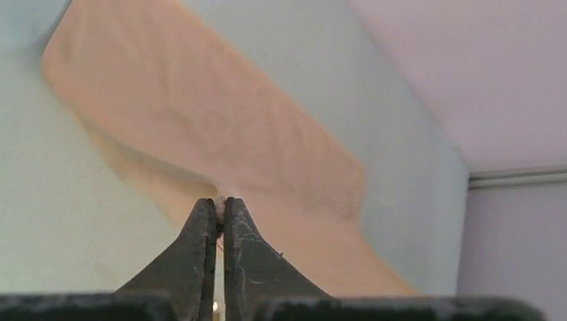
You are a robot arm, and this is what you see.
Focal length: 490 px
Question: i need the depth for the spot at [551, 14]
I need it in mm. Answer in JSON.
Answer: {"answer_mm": 715}

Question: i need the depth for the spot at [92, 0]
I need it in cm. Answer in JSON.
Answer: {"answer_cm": 43.3}

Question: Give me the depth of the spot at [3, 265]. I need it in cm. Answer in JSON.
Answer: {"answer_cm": 35.0}

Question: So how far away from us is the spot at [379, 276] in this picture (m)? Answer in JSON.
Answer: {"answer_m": 0.759}

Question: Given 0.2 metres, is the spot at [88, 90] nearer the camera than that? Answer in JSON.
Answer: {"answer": false}

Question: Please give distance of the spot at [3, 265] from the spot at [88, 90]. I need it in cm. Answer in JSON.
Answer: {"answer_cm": 16.5}

